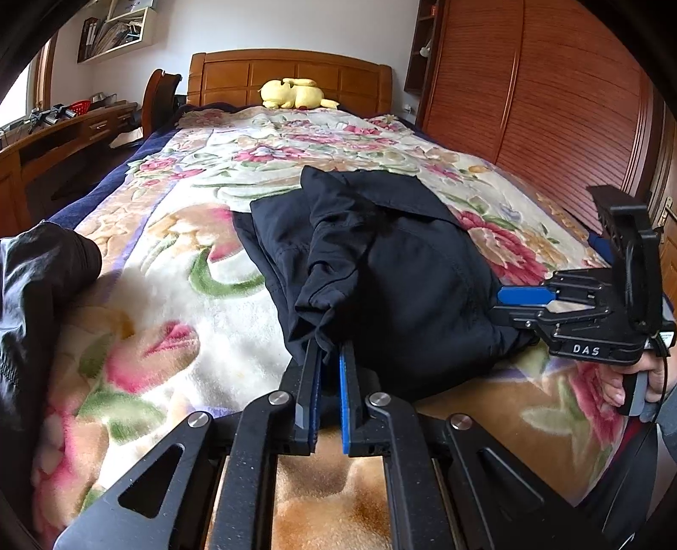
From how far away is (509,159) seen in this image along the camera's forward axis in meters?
0.89

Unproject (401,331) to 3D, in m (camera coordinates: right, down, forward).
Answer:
(0.039, 0.035, 0.157)

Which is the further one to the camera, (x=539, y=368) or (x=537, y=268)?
(x=537, y=268)

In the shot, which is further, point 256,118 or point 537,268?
point 256,118

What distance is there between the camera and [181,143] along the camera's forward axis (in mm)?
678

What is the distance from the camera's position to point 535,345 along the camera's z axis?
0.20m

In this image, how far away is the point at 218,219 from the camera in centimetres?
30.6

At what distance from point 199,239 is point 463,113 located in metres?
1.42

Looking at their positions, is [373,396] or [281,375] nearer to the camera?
[373,396]

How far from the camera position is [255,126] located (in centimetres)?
98.6

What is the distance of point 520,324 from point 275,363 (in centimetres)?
19.1

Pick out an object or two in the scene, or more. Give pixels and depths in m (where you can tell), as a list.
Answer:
- yellow plush toy (293,93): 1.179 m
- floral blanket (169,274): 0.218 m
- wooden wardrobe (531,104)
- black garment (403,274): 0.178 m

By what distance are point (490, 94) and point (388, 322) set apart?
1.34 metres

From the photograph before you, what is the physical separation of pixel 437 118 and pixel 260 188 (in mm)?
1385

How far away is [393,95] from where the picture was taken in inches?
62.00

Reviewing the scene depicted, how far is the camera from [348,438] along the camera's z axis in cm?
6.3

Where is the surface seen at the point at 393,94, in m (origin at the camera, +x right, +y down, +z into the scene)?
(0.412, -1.327, 1.566)

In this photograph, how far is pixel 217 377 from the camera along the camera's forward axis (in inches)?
5.69
